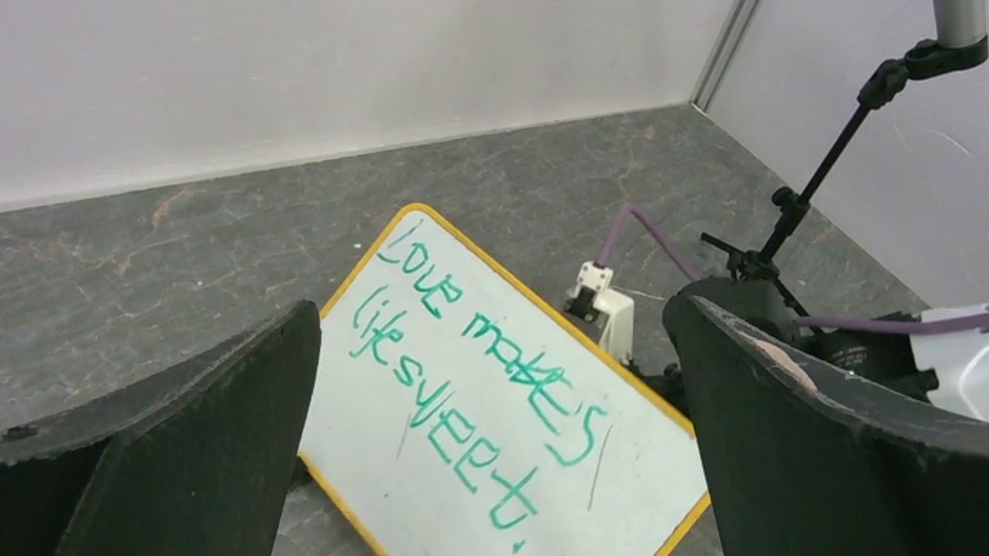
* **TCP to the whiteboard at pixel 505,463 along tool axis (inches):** 3
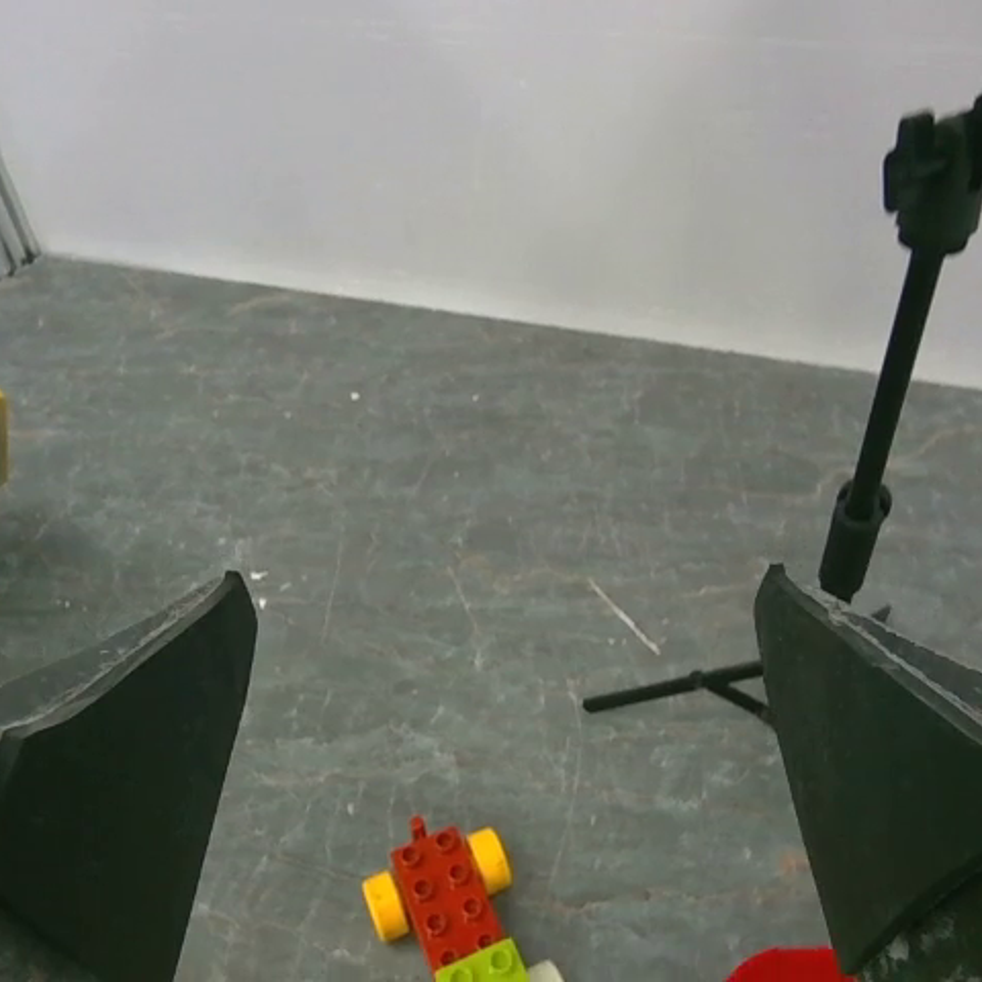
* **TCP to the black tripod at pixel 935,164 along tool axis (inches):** 6
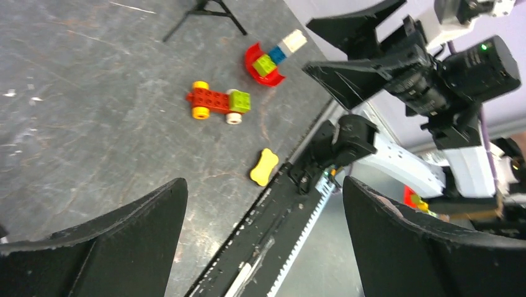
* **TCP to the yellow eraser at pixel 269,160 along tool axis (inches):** 9
